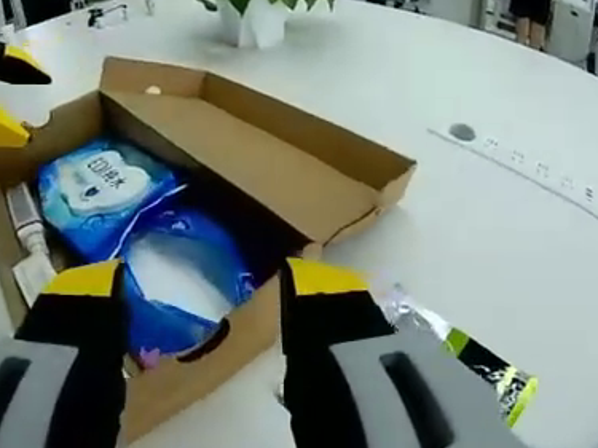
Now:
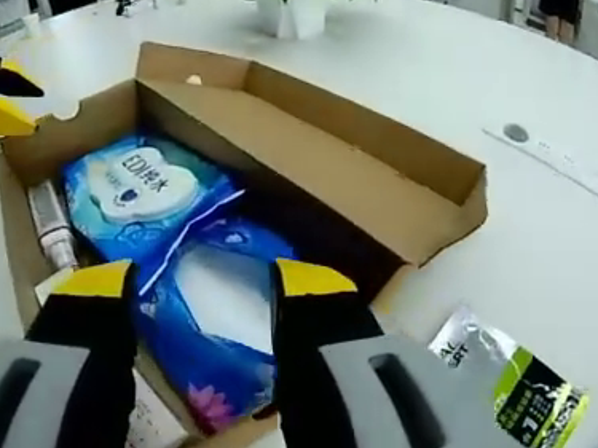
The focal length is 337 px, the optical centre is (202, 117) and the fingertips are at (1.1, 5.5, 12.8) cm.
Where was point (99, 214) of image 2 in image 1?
[67, 209]
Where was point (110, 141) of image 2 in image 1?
[78, 146]
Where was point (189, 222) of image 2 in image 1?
[140, 211]
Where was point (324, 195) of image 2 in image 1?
[251, 188]
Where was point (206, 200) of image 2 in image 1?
[155, 192]
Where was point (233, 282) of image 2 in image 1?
[177, 261]
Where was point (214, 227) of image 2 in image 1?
[163, 217]
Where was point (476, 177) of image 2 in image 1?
[402, 171]
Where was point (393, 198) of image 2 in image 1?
[319, 189]
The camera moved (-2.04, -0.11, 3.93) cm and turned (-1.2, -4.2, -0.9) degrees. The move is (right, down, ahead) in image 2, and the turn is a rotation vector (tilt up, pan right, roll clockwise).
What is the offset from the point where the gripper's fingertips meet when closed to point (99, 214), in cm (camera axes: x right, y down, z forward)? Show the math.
Match in image 1: (67, 209)
Lens distortion: too large to triangulate
Depth by eye ≈ 23.8 cm
Right of the camera ≈ -7.7 cm
Down from the camera ≈ 7.4 cm
Offset = (right, down, depth) - fingertips = (-7.7, 7.4, 23.8) - (1.1, 5.5, 12.8) = (-8.8, 1.9, 11.0) cm
Is that point where the fingertips would close? no
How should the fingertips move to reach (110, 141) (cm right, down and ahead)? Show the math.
Match in image 1: (78, 146)
Lens distortion: small
Without the rotation = (78, 146) rotated by (1.2, 4.2, 0.9) degrees = (105, 137)
Shift in x = 105 - 110 = -5 px, too small to triangulate
Depth by eye ≈ 33.3 cm
Right of the camera ≈ -9.3 cm
Down from the camera ≈ 2.5 cm
Offset = (right, down, depth) - fingertips = (-9.3, 2.5, 33.3) - (1.1, 5.5, 12.8) = (-10.4, -3.0, 20.5) cm
Is that point where the fingertips would close? no
